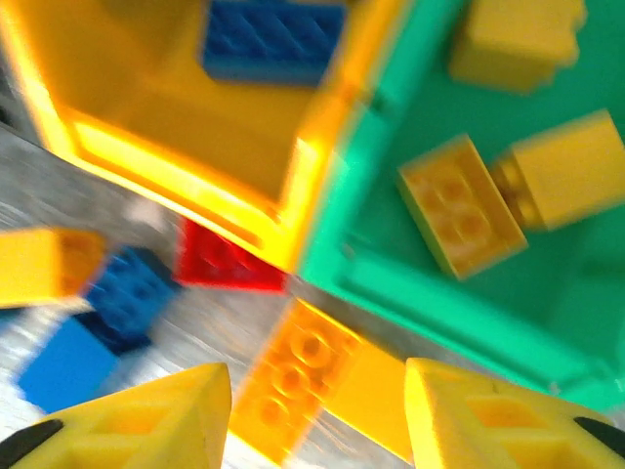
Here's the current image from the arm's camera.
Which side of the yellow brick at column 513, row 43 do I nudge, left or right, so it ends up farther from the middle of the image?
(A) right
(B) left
(B) left
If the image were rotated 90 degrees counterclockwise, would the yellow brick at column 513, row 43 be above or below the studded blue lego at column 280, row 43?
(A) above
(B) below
(A) above
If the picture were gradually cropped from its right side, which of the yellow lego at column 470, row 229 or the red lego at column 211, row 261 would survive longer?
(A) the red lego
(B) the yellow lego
(A) the red lego
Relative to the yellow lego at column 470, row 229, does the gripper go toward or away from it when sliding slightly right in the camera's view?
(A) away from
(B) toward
(B) toward
